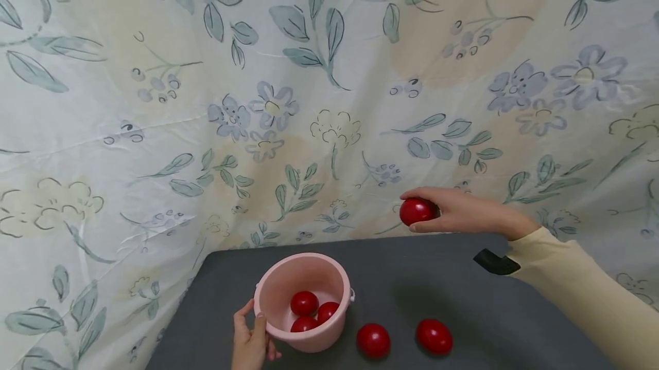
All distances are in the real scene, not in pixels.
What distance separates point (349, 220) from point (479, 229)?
42.1 centimetres

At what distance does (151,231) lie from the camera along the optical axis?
0.525 m

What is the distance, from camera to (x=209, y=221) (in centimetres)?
69.9

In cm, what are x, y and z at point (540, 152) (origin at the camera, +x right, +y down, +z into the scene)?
(49.1, -8.5, 55.8)

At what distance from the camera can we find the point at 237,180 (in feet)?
1.955

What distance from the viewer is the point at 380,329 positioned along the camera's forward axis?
0.506m

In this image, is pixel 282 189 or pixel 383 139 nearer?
pixel 383 139

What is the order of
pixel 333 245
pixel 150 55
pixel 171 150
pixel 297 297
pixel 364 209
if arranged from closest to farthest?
pixel 150 55 < pixel 171 150 < pixel 297 297 < pixel 364 209 < pixel 333 245

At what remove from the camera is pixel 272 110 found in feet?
1.550

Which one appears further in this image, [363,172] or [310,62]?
[363,172]

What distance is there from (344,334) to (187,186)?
0.516 meters

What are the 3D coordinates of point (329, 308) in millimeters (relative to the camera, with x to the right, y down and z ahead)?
(5, 313, 550)

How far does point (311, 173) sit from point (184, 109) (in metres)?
0.296

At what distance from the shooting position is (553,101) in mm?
495

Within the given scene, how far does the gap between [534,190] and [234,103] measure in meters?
0.732

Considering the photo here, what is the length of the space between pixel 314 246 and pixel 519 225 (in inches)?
23.25

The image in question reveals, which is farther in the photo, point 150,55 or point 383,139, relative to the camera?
point 383,139

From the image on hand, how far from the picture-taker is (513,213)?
0.325 metres

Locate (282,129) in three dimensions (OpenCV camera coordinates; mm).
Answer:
(-97, -132, 515)

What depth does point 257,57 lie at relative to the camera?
428 millimetres

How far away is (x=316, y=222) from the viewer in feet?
2.377

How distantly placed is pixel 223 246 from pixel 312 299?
1.209 feet

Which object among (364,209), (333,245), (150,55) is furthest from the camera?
(333,245)
